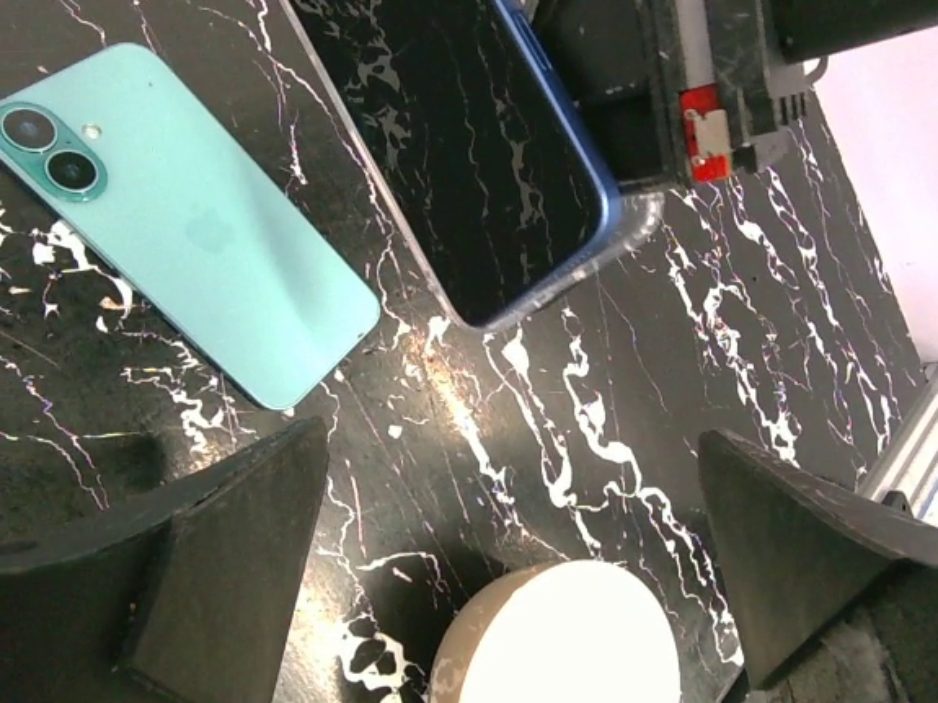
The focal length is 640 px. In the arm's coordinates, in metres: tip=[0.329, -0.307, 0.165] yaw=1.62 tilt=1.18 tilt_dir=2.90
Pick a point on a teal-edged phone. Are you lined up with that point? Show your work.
Teal-edged phone: pixel (110, 139)
Spot straight below the gripper: (311, 468)
Offset right in the picture ~ -0.090 m
Offset up in the picture ~ 0.117 m
Picture right, in the arm's axes = (cos(yaw), sin(yaw)) = (cos(1.62), sin(1.62)) = (-0.049, 0.999)
Picture up, in the arm's axes = (-sin(yaw), cos(yaw)) = (-0.999, -0.049)
Move = offset right * picture right + offset up * picture up = -0.090 * (-0.049, 0.999) + 0.117 * (-0.999, -0.049) = (-0.112, -0.096) m
Goal = tip + move = (0.329, -0.307) + (-0.112, -0.096) = (0.217, -0.403) m
Distance to move = sqrt((-0.112)**2 + (-0.096)**2) = 0.148 m
Lined up (within 0.02 m)? 0.148 >= 0.02, so no
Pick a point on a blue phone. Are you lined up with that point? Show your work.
Blue phone: pixel (429, 61)
Spot straight below the gripper: (311, 468)
Offset right in the picture ~ -0.022 m (measured parallel to the ground, though from here the point appears right of the landing spot)
Offset up in the picture ~ 0.101 m
Picture right, in the arm's axes = (cos(yaw), sin(yaw)) = (cos(1.62), sin(1.62)) = (-0.049, 0.999)
Picture up, in the arm's axes = (-sin(yaw), cos(yaw)) = (-0.999, -0.049)
Move = offset right * picture right + offset up * picture up = -0.022 * (-0.049, 0.999) + 0.101 * (-0.999, -0.049) = (-0.100, -0.027) m
Goal = tip + move = (0.329, -0.307) + (-0.100, -0.027) = (0.229, -0.334) m
Distance to move = sqrt((-0.100)**2 + (-0.027)**2) = 0.104 m
Lined up (within 0.02 m)? 0.104 >= 0.02, so no
